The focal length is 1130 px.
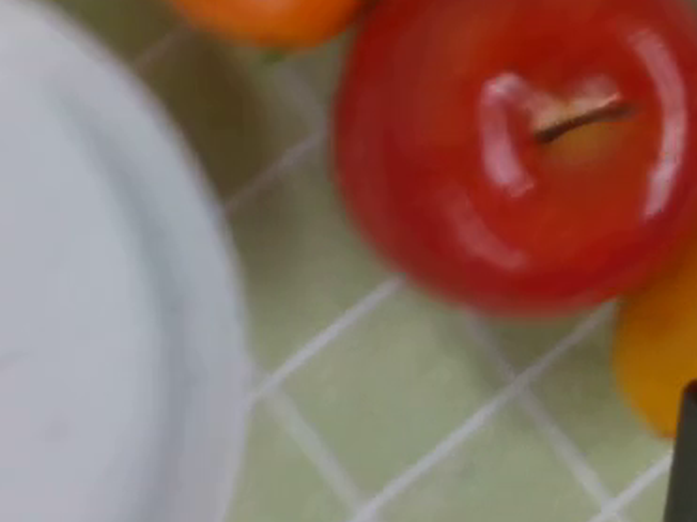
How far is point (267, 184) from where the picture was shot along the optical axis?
0.893ft

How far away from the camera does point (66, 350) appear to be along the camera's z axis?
0.27 meters

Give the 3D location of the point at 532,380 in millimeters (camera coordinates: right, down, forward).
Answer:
(45, 29, 281)

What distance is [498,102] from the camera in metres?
0.21

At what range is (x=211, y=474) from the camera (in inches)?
10.19

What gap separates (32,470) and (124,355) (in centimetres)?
3.3

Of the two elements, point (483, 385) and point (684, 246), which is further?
point (483, 385)

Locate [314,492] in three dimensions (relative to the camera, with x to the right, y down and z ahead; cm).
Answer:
(-0.8, 5.6, 27.5)

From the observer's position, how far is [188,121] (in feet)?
0.89

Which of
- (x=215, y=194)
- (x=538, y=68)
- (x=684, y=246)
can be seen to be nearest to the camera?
(x=538, y=68)

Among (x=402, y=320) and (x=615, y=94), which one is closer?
(x=615, y=94)

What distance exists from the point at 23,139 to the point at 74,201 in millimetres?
18

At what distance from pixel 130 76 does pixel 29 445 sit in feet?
0.29

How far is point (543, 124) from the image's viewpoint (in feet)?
0.71

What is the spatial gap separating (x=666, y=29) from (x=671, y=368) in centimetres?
7.3

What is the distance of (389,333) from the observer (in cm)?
27.6

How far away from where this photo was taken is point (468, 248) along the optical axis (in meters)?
0.22

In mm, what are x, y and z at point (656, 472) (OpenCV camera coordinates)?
(76, 52, 285)

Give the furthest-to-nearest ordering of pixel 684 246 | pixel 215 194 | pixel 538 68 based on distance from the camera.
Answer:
pixel 215 194 > pixel 684 246 > pixel 538 68

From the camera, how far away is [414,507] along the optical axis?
27.8cm

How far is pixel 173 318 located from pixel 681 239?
115 mm

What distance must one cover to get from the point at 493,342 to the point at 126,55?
113 mm

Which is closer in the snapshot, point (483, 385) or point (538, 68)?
point (538, 68)
